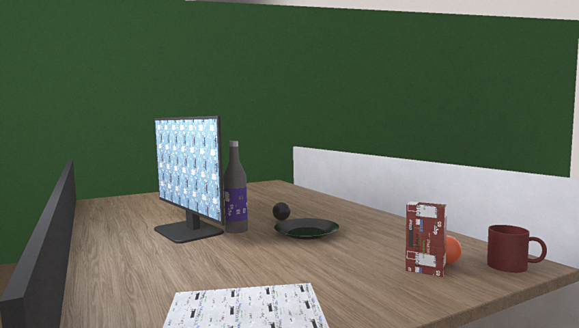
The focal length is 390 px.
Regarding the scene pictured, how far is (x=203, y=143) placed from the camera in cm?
115.4

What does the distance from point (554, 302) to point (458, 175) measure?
46.1cm

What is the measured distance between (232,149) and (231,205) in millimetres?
181

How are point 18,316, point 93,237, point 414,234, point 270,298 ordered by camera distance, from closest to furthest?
1. point 18,316
2. point 270,298
3. point 414,234
4. point 93,237

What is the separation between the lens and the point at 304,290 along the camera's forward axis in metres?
0.847

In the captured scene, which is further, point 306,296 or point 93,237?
point 93,237

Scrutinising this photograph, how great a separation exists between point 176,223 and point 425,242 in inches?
33.99

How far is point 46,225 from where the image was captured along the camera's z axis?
68.0 cm

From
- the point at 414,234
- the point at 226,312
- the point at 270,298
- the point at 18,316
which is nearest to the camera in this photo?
the point at 18,316

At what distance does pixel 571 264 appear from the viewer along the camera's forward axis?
1.046 meters

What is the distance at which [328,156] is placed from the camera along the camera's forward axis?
2.073 m

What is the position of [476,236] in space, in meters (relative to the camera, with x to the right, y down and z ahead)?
(0.626, 0.241, 1.299)

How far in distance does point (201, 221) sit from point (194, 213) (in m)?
0.168

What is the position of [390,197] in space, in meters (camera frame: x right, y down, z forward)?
(0.431, 0.142, 1.663)

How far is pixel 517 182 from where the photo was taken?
116.2 cm

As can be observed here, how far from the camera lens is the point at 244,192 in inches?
50.40

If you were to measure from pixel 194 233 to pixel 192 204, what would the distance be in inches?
3.67

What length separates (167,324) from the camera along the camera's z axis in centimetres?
71.4

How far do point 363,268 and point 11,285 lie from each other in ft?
2.401

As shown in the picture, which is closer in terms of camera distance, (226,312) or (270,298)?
(226,312)

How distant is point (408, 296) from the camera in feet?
2.642

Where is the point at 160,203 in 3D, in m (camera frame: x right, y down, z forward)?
(-0.585, 0.181, 1.759)
